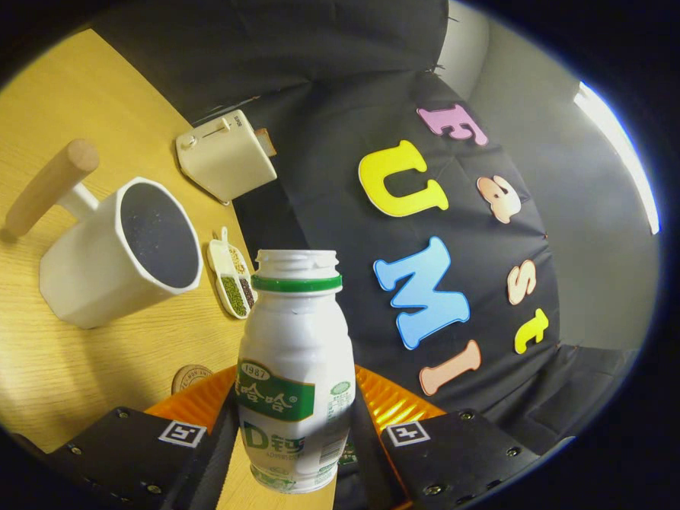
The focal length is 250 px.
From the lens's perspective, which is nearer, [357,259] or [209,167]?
[209,167]

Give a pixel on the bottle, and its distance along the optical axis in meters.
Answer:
[296,366], 0.085 meters

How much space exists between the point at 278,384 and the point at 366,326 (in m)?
0.655

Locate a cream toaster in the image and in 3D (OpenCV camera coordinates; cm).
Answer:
[226, 154], at (-20.5, -22.3, 40.4)

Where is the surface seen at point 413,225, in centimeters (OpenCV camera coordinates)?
(22.7, -10.4, 74.5)

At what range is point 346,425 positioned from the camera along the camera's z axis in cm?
10.0

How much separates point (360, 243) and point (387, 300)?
205 millimetres

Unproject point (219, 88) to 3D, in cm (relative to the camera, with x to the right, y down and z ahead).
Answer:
(-34.8, -63.5, 56.4)

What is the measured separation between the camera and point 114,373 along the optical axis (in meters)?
0.105

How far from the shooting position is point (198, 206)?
427mm

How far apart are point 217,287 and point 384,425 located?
34.1 cm

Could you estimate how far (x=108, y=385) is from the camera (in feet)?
0.301

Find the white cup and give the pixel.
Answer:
[121,253]

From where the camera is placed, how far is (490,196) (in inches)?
30.64

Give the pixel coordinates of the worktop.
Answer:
(33,351)

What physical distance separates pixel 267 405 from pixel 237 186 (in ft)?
1.782

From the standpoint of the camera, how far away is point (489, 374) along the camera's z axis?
712 millimetres

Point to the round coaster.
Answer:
(191, 377)

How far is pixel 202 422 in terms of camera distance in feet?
0.216

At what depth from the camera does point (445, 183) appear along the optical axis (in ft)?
2.524

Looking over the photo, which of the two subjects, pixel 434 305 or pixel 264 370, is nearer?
pixel 264 370

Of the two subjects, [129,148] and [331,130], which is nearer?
[129,148]
